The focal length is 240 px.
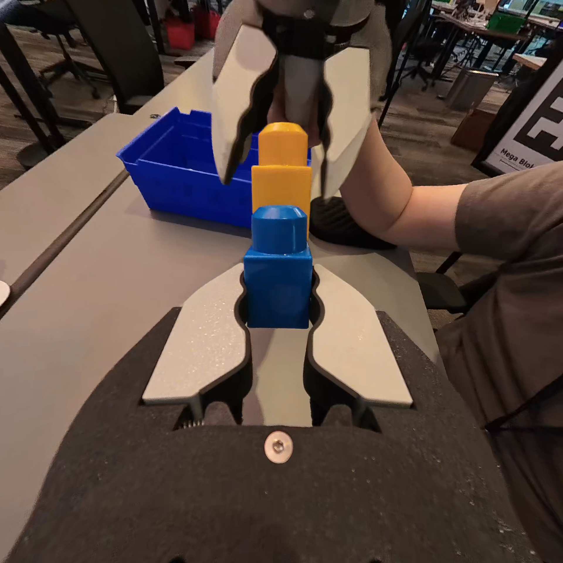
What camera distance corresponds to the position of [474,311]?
0.365 meters

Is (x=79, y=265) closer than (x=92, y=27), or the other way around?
(x=79, y=265)

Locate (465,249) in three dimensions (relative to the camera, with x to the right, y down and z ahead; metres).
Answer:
(0.282, -0.049, 0.361)

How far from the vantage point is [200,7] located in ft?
12.135

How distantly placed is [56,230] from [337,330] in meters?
0.499

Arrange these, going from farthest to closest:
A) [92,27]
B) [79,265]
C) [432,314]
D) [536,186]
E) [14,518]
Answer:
[432,314] > [92,27] > [79,265] > [536,186] > [14,518]

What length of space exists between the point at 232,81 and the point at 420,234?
36.4 centimetres

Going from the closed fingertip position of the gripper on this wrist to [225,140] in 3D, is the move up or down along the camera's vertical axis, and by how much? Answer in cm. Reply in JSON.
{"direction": "up", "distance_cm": 7.1}

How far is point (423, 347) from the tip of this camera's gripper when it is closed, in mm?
301

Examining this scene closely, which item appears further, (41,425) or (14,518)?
(41,425)

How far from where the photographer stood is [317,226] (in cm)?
43.9

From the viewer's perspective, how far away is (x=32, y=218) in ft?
1.290

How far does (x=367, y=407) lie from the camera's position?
6.2 centimetres

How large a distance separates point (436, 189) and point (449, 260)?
0.603 meters

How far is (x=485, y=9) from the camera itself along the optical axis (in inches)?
116.97

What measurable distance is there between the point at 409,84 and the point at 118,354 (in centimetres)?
510.9

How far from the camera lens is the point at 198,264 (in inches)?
14.93

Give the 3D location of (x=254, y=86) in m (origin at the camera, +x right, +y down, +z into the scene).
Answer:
(-0.016, -0.113, 0.137)

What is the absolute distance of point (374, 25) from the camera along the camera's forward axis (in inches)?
5.62

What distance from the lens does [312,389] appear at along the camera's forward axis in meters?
0.075

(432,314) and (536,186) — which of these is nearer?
(536,186)

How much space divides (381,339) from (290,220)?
0.060 m

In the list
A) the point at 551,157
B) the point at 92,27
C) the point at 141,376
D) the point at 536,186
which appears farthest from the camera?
the point at 92,27

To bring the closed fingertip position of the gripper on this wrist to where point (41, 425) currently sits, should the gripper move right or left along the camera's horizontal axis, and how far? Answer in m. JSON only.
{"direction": "left", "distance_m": 0.240}

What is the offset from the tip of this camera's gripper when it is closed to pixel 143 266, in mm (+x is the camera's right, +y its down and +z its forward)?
(-211, -14, 219)

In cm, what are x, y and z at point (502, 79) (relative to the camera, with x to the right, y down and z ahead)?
(371.4, -338.9, 397.1)
